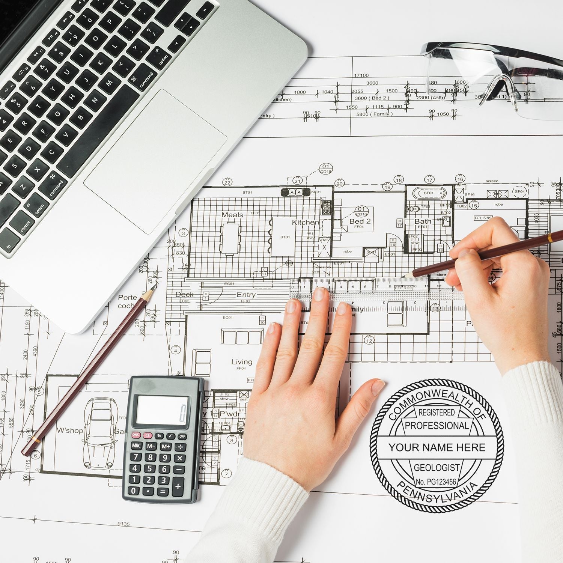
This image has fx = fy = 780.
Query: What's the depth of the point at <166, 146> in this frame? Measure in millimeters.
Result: Its depth is about 665 mm.
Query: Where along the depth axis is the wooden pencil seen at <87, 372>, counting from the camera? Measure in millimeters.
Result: Estimated at 663 mm.
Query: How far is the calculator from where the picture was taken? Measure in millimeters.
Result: I'd say 643 mm.
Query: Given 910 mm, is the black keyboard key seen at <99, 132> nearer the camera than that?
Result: yes
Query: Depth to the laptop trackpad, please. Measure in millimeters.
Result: 663 mm, roughly.
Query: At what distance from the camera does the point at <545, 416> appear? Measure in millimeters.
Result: It's roughly 597 mm from the lens.
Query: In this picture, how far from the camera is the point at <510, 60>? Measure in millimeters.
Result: Roughly 646 mm from the viewpoint.
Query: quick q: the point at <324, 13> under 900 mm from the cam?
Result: yes
